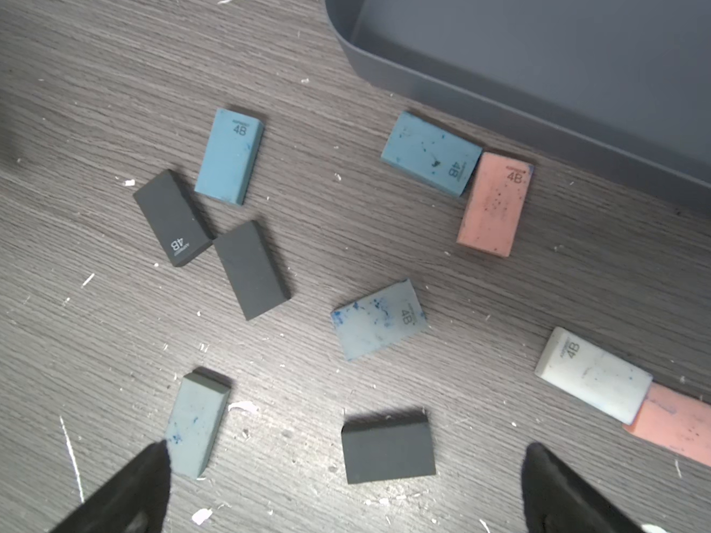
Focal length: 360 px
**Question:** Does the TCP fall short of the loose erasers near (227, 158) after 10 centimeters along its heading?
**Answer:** Yes

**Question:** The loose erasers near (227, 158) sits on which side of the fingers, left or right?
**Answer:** Left

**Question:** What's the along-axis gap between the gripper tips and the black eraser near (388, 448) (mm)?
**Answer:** 57 millimeters

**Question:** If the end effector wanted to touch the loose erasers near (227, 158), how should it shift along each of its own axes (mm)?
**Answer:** Left: 69 millimeters, up: 44 millimeters and forward: 129 millimeters

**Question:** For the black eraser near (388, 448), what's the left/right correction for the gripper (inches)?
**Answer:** Right: 0.6 inches

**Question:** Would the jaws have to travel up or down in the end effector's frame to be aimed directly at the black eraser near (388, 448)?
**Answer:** Down

